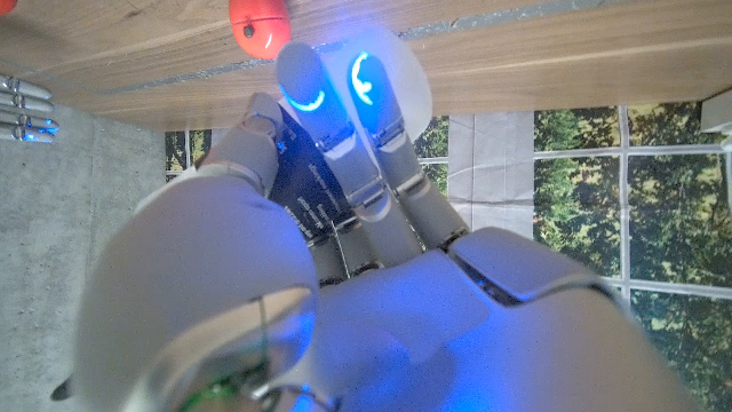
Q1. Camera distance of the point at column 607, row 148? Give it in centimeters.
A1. 43

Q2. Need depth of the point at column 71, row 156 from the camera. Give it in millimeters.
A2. 681

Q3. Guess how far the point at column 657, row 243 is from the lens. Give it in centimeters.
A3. 41

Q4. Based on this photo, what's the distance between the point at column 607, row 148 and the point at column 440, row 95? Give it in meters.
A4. 0.29

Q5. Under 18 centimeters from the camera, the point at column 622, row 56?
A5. No

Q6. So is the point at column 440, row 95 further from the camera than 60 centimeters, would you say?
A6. No

